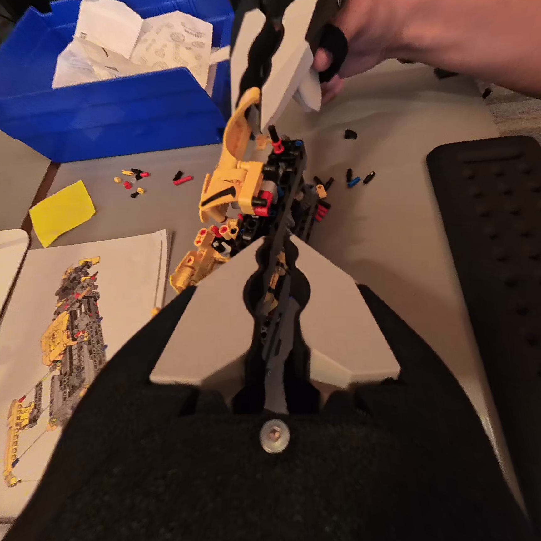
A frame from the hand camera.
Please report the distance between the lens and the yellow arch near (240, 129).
about 0.180 m

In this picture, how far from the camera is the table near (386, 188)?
about 0.264 m

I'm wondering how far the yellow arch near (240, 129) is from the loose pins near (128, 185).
about 0.227 m

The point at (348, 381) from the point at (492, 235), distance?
about 0.231 m

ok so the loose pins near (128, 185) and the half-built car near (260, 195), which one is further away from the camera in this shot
the loose pins

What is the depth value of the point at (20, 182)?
about 0.387 m

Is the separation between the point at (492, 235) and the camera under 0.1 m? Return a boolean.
false

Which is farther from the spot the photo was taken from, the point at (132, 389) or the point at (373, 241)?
the point at (373, 241)

